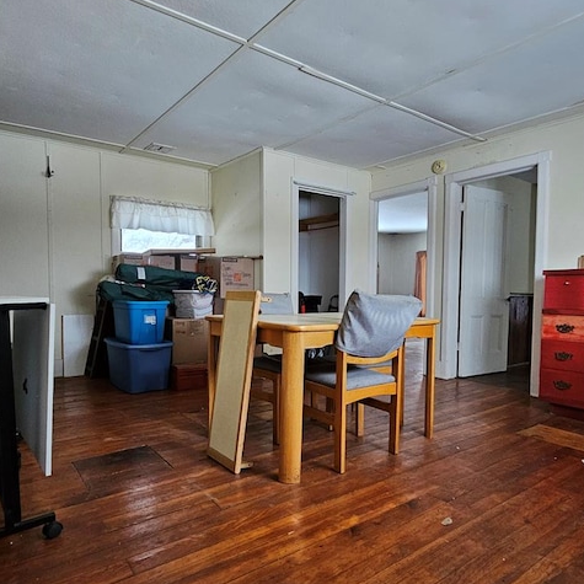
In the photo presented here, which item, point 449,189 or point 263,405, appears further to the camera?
point 449,189

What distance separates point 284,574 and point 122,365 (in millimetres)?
2829

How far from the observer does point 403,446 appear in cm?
249

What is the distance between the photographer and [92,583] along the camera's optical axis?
131cm

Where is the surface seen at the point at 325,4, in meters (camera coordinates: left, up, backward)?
(-0.17, 1.45, -2.23)

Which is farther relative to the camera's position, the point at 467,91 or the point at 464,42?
the point at 467,91

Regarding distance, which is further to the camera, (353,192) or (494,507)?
(353,192)

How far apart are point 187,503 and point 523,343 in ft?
16.3

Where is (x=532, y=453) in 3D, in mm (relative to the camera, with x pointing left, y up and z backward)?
(-1384, -929, -2419)

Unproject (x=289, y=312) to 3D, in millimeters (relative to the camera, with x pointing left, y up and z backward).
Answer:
(18, -158, -3103)

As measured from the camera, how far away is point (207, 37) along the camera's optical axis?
253cm

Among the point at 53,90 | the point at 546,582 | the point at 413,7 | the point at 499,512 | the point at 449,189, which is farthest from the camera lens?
the point at 449,189

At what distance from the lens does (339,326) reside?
2143 mm

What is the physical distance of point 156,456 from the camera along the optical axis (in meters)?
2.30

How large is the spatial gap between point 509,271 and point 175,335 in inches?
154

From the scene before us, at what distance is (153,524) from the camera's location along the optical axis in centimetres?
164

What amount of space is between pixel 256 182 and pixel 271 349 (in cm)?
179

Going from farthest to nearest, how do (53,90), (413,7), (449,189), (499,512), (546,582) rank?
(449,189)
(53,90)
(413,7)
(499,512)
(546,582)

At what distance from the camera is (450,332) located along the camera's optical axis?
14.8ft

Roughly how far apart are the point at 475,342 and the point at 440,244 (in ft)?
3.74

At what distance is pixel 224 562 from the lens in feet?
4.64

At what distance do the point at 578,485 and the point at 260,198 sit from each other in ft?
11.8

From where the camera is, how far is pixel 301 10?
2.28 m
